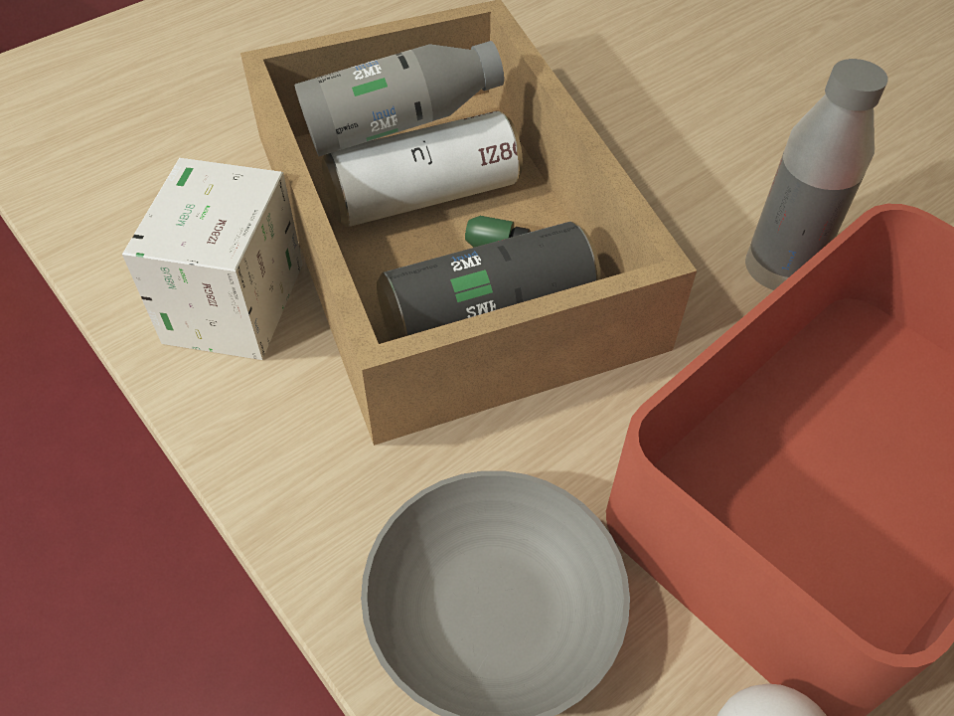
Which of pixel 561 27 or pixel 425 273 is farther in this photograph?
pixel 561 27

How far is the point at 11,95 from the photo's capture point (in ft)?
2.366

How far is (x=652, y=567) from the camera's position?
47.1cm

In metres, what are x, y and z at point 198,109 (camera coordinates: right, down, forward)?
(-0.223, -0.199, 0.713)

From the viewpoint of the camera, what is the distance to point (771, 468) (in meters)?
0.515

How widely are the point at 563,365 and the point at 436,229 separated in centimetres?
15.7

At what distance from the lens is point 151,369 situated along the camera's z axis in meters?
0.557

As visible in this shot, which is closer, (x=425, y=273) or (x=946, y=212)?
(x=425, y=273)

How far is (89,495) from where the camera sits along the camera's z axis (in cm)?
142.9

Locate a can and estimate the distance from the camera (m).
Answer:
(486, 278), 0.535 m

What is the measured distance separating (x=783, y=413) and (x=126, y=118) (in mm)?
541

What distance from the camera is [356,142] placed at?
590 millimetres

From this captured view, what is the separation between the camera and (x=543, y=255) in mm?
544

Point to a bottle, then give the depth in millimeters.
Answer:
(818,173), 521 millimeters

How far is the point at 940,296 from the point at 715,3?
1.298 ft

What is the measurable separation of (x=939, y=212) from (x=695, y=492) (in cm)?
31.7

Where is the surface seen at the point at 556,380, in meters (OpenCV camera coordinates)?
(0.048, 0.014, 0.545)

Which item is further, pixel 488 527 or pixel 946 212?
pixel 946 212

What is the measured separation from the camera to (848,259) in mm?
548
